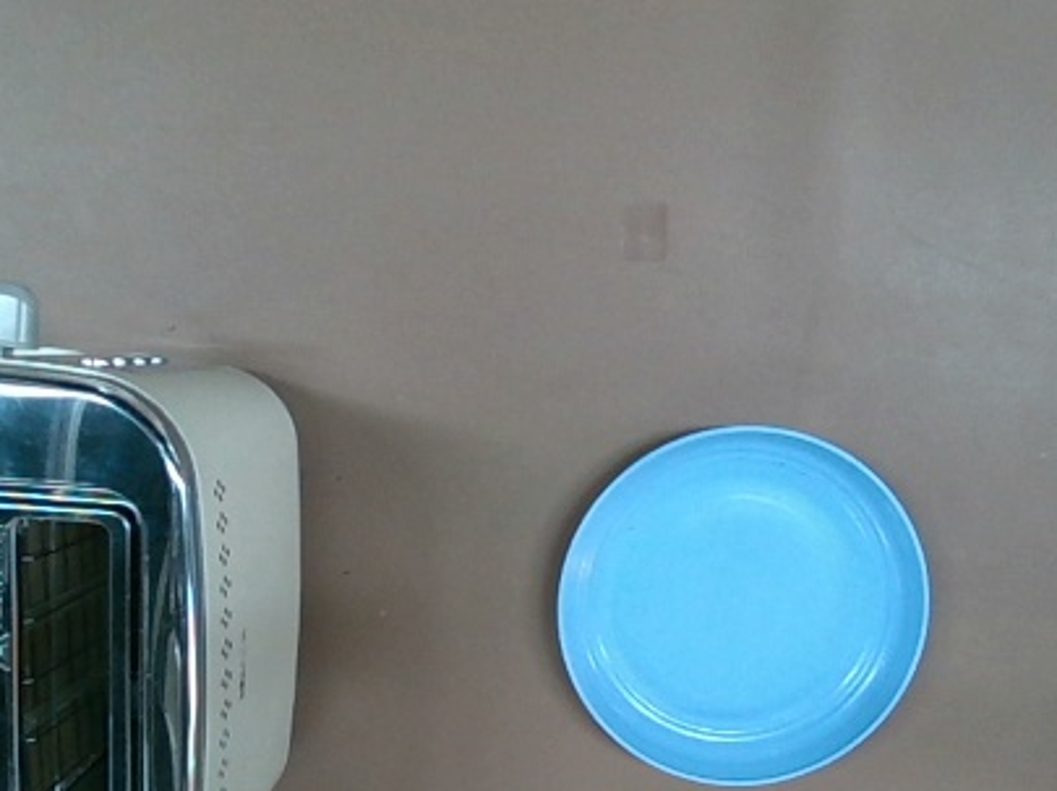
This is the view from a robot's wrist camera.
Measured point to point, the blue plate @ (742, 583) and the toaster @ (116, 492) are 32.9cm apart.
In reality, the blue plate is 19.8cm wide.
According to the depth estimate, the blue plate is 55.4cm from the camera.
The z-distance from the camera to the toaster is 36.9cm.
